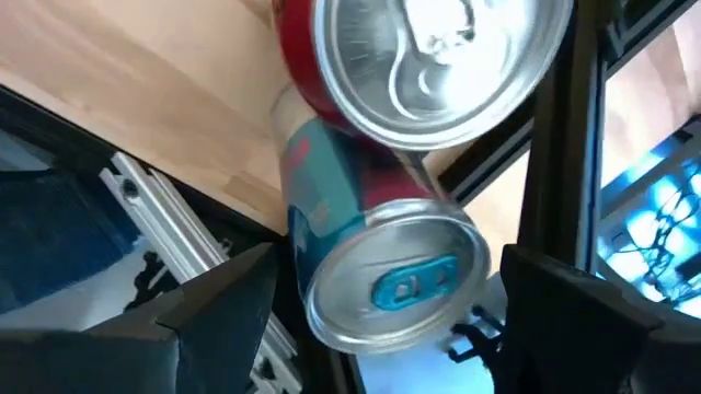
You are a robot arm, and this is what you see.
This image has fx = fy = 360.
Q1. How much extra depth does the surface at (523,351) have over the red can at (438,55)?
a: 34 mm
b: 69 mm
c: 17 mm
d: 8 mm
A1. a: 34 mm

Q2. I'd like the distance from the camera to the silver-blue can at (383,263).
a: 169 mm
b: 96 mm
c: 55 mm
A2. b: 96 mm

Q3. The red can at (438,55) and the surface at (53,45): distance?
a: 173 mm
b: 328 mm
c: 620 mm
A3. a: 173 mm

